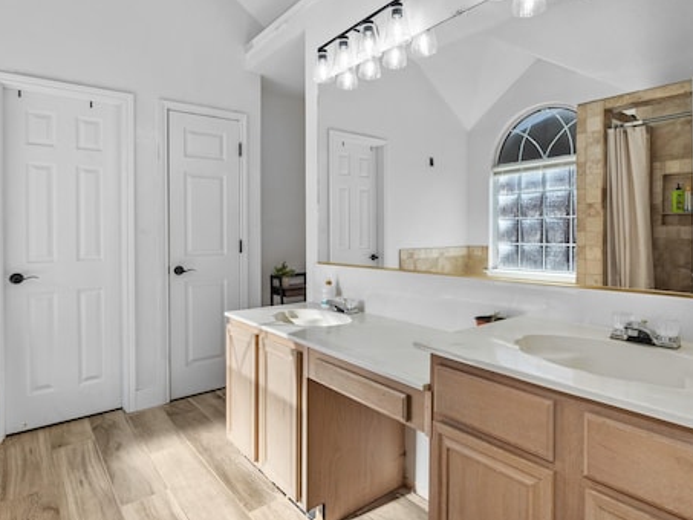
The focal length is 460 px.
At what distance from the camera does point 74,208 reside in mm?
2965

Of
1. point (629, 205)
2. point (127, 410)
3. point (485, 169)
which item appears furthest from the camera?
point (127, 410)

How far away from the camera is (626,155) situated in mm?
1324

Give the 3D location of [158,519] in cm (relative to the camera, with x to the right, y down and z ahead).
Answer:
(-79, 109, 201)

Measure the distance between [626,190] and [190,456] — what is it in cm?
242

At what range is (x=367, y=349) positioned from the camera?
5.50 feet

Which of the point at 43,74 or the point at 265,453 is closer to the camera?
the point at 265,453

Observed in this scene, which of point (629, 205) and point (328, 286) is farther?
point (328, 286)

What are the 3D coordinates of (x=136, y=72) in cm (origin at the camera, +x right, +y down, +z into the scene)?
(-139, -126, 309)

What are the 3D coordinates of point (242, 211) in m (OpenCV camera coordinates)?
(-0.79, -0.38, 3.55)

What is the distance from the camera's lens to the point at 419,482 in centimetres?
212

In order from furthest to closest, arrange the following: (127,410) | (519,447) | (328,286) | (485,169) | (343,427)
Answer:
(127,410)
(328,286)
(343,427)
(485,169)
(519,447)

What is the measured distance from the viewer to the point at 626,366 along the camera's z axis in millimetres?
1186

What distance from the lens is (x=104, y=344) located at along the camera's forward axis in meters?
3.11

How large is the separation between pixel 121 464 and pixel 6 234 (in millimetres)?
1481

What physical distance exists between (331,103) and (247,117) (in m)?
1.20

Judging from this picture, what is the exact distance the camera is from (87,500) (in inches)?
84.5

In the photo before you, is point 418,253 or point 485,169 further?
point 418,253

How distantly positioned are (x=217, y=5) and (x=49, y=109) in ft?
4.53

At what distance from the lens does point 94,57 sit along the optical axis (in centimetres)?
294

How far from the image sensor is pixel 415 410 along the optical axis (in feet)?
4.58

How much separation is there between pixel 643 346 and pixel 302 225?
3.22 meters

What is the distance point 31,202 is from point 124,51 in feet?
3.72
